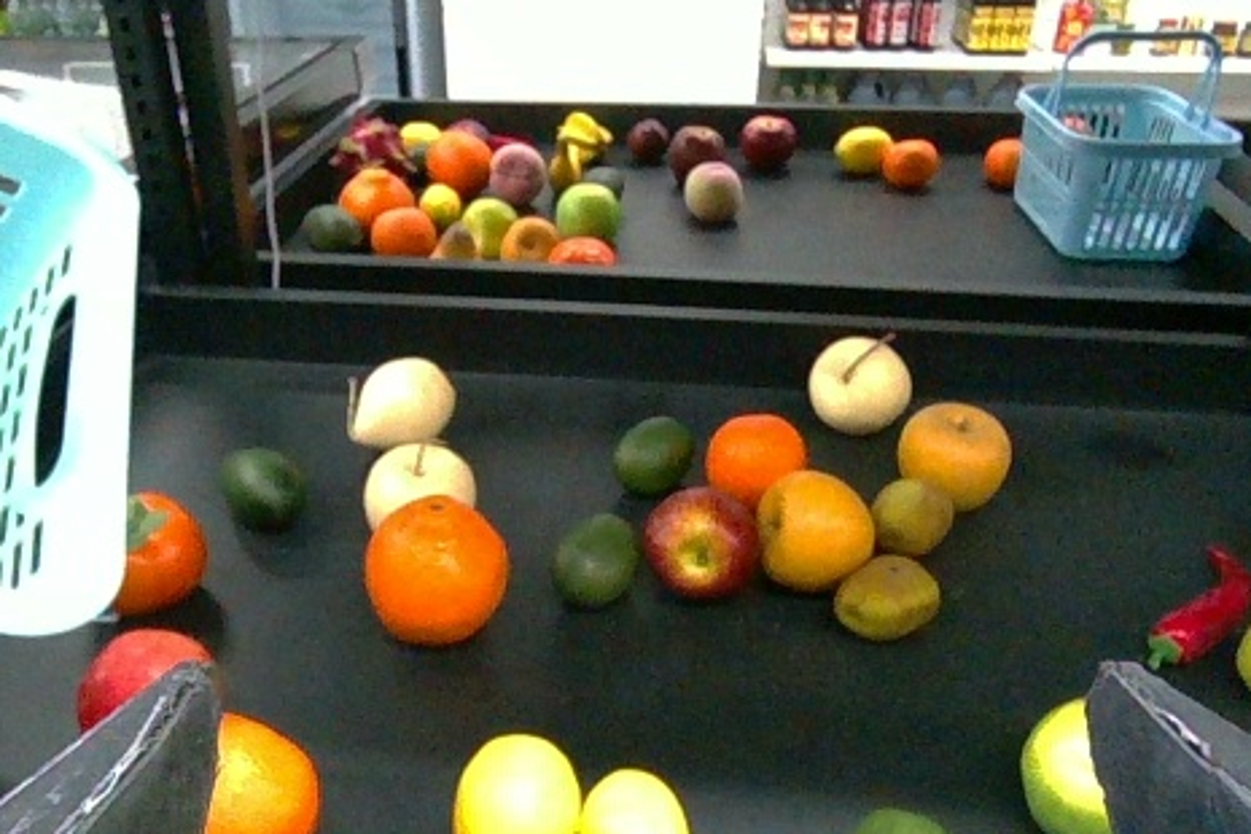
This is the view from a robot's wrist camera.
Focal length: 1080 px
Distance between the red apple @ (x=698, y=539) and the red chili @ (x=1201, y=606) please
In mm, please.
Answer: 334
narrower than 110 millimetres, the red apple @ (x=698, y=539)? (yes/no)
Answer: yes
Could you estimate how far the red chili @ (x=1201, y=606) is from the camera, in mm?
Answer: 705
